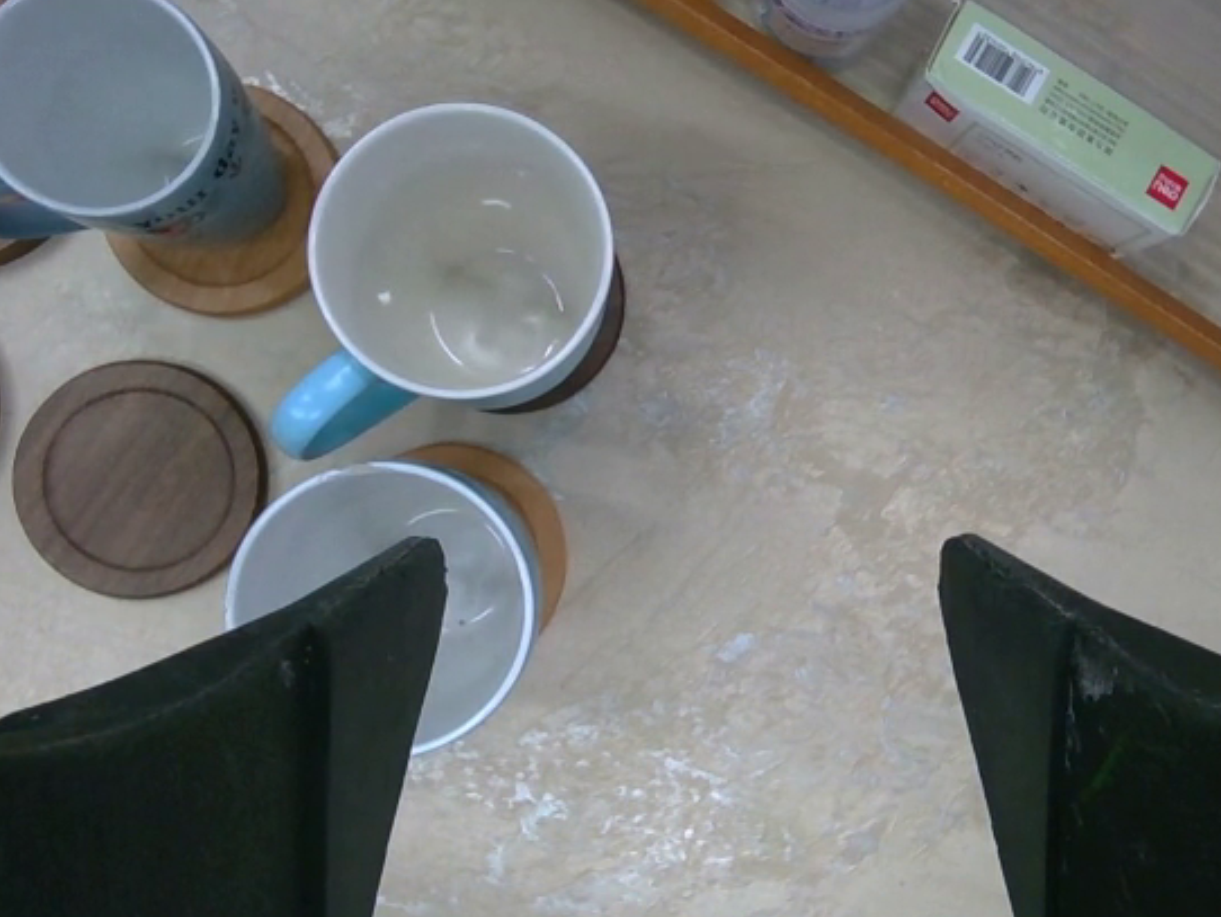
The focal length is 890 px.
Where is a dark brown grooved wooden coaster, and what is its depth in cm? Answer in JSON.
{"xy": [138, 478], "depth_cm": 33.0}
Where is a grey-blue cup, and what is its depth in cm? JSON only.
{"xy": [109, 118], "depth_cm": 29.2}
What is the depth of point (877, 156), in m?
0.369
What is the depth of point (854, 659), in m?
0.365
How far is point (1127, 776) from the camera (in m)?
0.085
